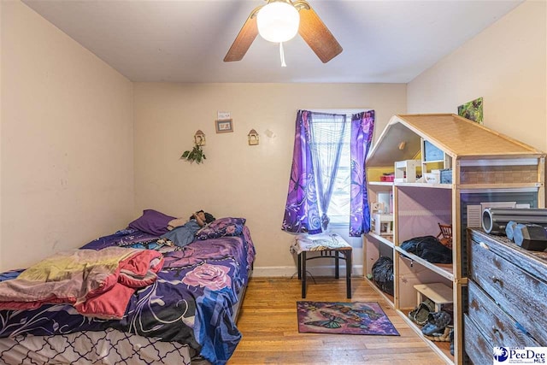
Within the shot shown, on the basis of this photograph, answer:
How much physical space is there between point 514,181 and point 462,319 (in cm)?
93

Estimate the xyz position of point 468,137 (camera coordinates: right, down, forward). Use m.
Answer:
(1.43, -0.33, 1.81)

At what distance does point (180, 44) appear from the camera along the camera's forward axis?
7.21ft

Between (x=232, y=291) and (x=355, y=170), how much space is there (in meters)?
2.12

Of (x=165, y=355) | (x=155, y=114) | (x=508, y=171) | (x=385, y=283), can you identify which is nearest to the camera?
(x=165, y=355)

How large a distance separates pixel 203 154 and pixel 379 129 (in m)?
2.26

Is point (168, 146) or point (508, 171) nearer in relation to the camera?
point (508, 171)

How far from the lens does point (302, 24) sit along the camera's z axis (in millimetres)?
1455

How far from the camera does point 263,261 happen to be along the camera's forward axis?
3.16 metres

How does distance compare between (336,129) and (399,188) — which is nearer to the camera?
(399,188)

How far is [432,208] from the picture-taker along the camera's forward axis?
238 cm

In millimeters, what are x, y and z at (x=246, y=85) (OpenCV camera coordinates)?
(-339, -1215, 3105)

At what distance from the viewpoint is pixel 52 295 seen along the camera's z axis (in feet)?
4.06

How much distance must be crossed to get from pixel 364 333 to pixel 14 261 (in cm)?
260

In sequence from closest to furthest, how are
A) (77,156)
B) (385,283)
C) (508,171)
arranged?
(508,171)
(77,156)
(385,283)

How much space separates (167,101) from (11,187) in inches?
72.4

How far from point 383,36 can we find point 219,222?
7.69 ft

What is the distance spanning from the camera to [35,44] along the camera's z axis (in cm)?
181

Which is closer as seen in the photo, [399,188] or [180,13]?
[180,13]

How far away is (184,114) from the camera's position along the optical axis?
310 centimetres

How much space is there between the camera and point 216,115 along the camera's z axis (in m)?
3.11

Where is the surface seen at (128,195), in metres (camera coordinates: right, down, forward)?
(-1.77, 0.16, 3.02)

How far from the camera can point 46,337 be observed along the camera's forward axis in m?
1.28
